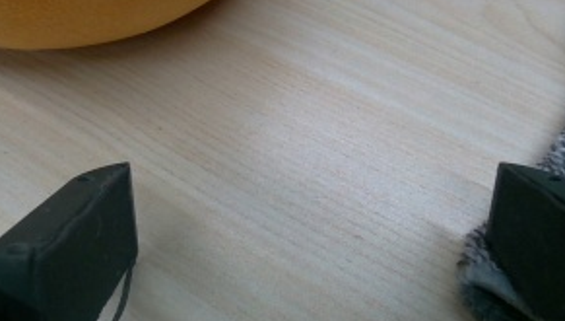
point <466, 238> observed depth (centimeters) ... 11
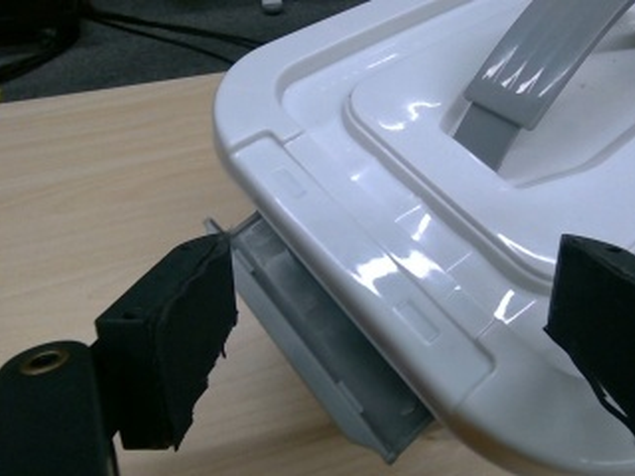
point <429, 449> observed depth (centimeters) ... 20
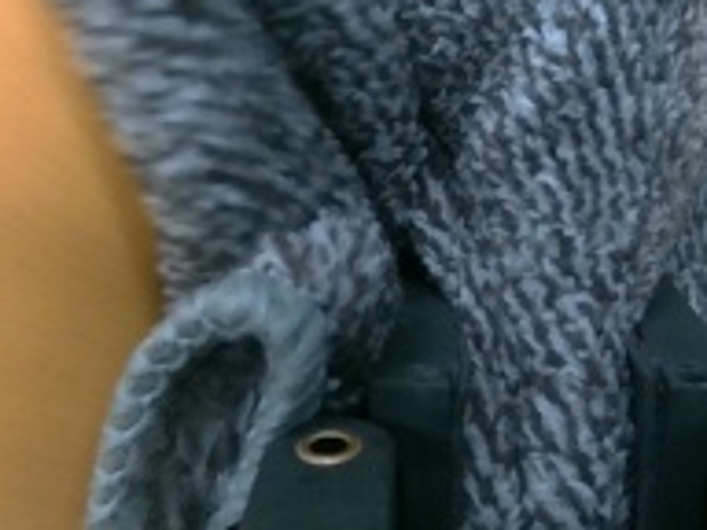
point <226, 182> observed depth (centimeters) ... 8
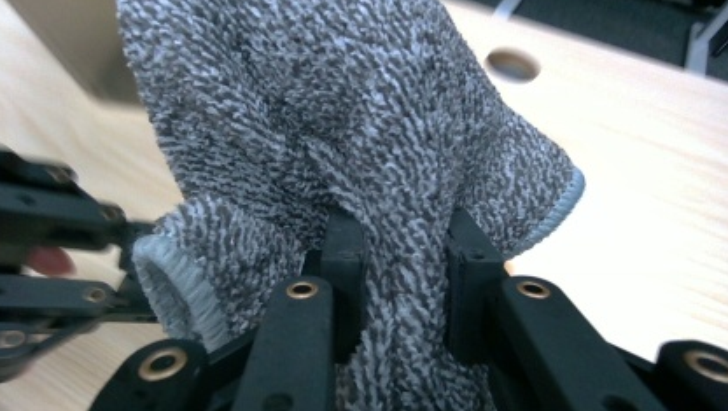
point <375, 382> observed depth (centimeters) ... 8
